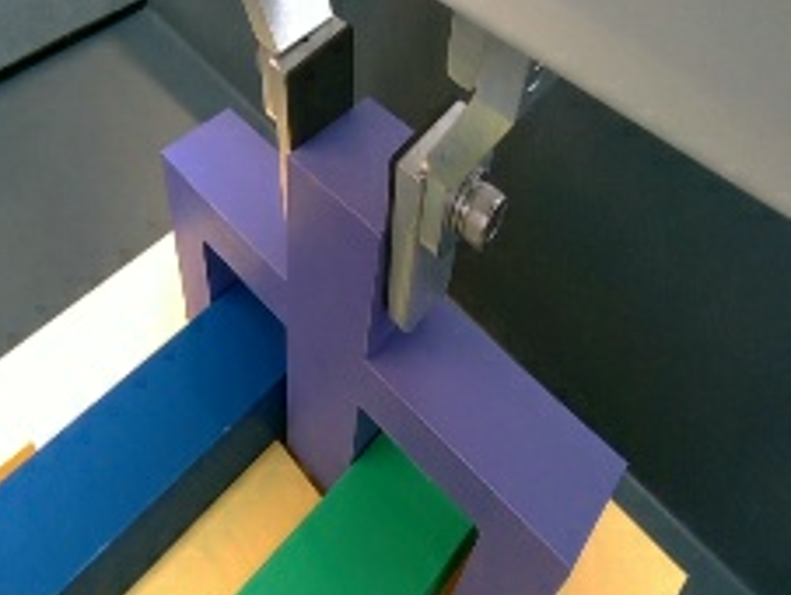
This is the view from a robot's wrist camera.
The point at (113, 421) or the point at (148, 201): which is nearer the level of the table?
the point at (148, 201)
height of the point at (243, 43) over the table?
about 3.1 centimetres
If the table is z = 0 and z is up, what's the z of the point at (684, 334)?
about 5.8 centimetres
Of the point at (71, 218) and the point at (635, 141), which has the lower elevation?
the point at (71, 218)
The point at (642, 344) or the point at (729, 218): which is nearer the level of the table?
the point at (642, 344)
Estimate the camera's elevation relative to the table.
about 24.0 centimetres
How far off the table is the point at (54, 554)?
about 8.1 centimetres
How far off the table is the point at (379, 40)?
about 7.6 centimetres
